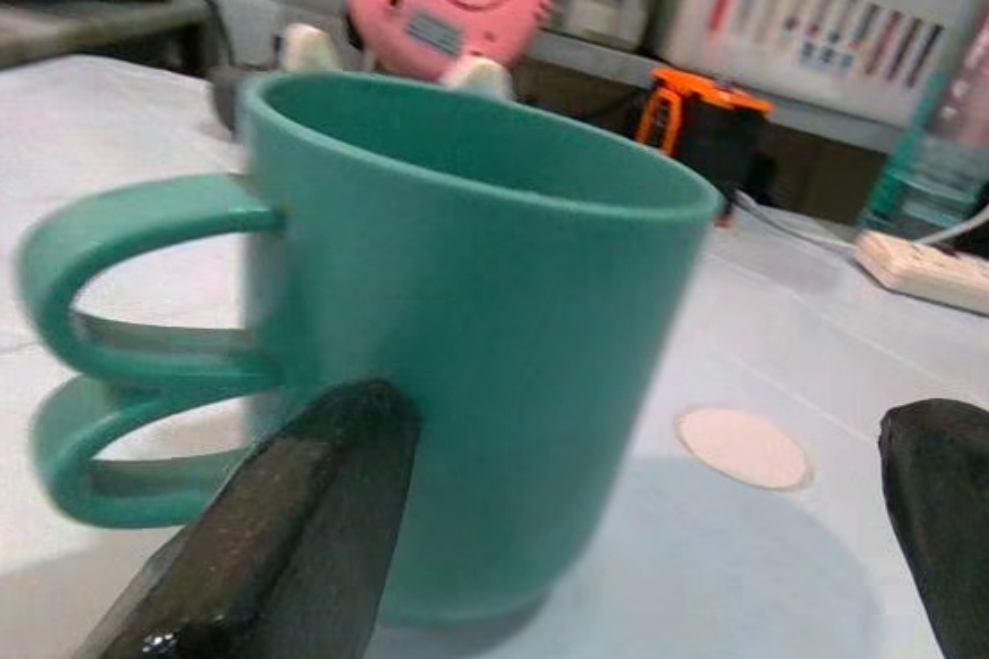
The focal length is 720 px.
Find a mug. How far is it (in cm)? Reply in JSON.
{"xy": [484, 313], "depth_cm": 10.1}
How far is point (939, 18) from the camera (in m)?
0.576
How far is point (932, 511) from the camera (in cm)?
8.9
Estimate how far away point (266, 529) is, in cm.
6.1
